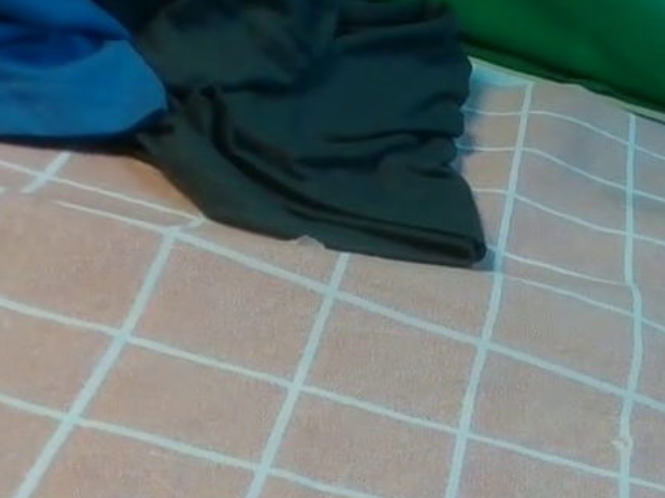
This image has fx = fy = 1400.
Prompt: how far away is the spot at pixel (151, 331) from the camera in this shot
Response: approximately 406 mm

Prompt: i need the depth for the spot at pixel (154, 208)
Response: approximately 468 mm

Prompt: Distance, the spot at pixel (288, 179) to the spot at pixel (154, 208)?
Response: approximately 53 mm

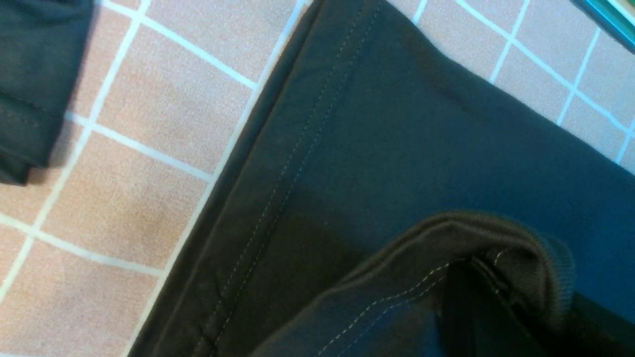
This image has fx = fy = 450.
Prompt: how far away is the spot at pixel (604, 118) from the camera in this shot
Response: approximately 240 mm

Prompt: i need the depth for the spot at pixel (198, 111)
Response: approximately 166 mm

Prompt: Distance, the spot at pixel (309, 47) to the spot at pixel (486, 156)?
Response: approximately 100 mm

